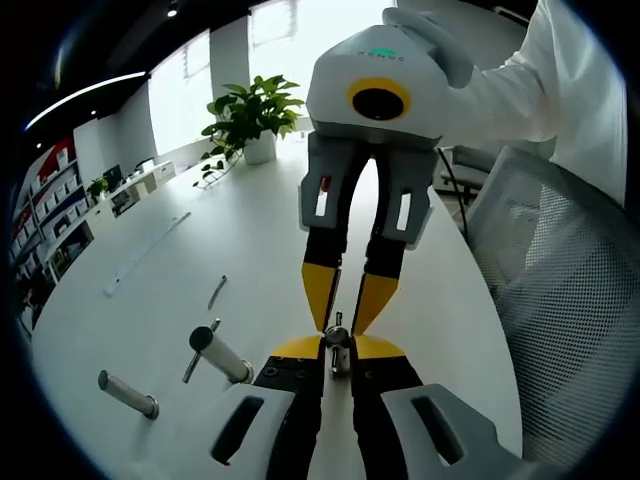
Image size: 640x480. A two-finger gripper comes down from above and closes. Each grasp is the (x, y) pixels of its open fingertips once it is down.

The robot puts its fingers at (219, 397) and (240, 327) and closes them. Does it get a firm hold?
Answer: Yes

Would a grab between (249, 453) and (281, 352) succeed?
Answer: No

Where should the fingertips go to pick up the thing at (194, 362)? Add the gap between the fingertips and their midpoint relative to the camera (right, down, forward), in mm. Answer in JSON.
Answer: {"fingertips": [[191, 353], [257, 364]], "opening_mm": 61, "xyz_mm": [-83, 84, 123]}

